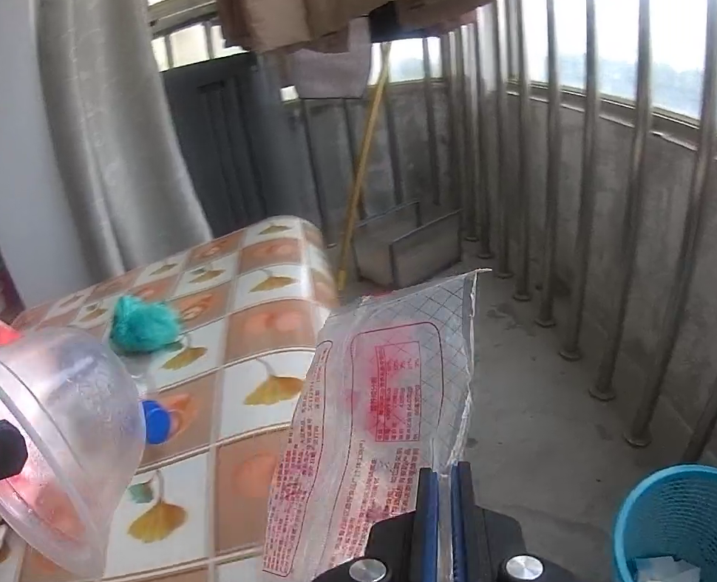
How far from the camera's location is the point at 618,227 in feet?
2.775

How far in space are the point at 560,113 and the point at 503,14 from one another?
1.331 feet

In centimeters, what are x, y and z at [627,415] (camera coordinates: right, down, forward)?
(57.4, 25.5, 82.9)

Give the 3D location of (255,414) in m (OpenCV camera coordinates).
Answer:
(-0.084, 0.095, 0.347)

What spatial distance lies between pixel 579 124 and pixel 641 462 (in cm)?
71.9

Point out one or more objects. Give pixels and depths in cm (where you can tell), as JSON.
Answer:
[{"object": "blue mesh basket", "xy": [704, 541]}, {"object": "clear printed wrapper", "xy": [372, 422]}, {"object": "railing", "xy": [704, 179], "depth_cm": 49.5}]

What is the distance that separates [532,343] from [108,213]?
3.648 feet

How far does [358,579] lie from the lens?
0.229 feet

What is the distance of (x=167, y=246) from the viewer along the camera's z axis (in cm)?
108.0

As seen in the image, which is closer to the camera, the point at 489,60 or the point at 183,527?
the point at 183,527

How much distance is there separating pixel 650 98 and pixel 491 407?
2.319 feet

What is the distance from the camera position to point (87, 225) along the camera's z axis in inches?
38.02

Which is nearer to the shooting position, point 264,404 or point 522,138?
point 264,404

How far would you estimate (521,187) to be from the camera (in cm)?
114.0

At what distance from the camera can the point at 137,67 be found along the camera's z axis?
0.914 metres

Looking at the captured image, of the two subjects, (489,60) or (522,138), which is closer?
(522,138)

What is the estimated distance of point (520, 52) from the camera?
95.8 centimetres

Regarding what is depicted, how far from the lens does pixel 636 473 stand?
2.295 ft
